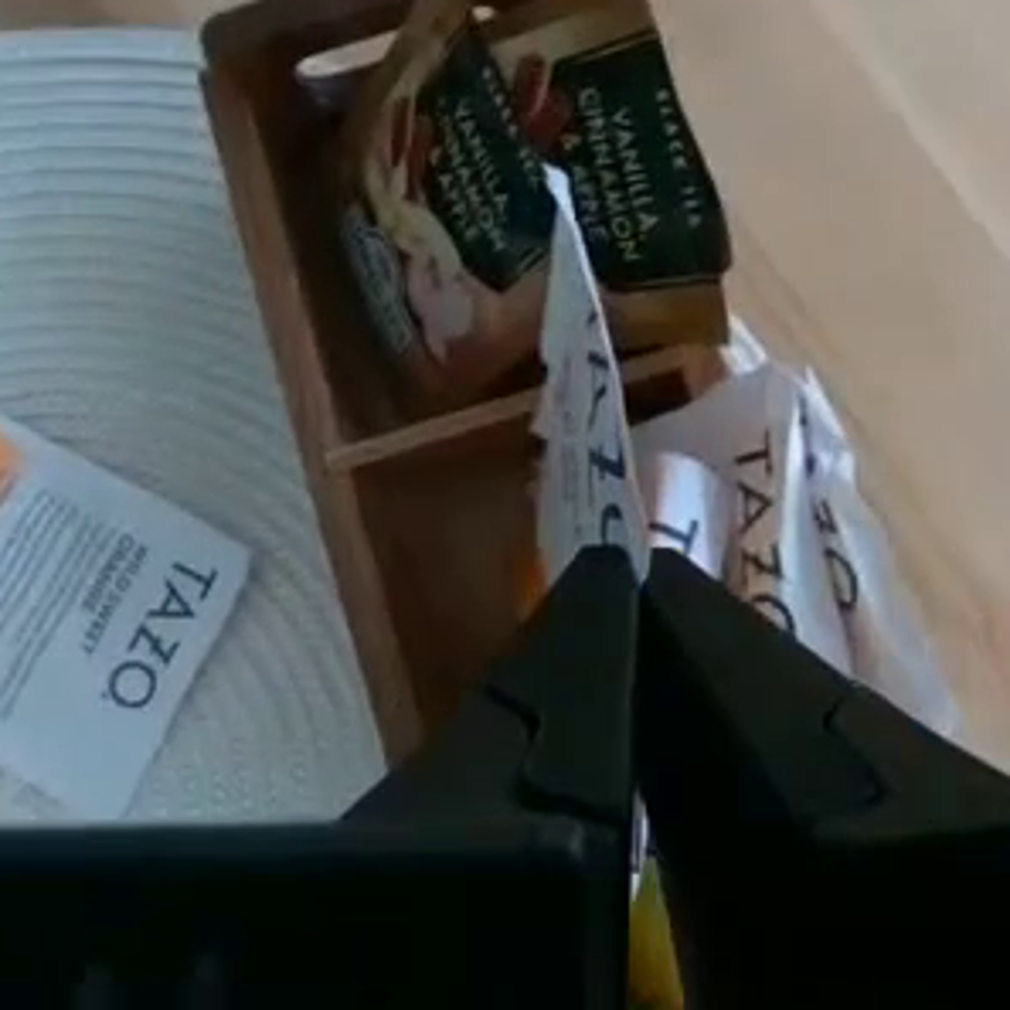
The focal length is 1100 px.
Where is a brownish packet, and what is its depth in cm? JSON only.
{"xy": [440, 175], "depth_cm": 20.1}
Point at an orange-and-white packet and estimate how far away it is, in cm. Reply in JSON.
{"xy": [25, 603], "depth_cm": 23.9}
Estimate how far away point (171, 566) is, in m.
0.241
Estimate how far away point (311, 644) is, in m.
0.239
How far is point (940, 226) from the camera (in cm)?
26.0
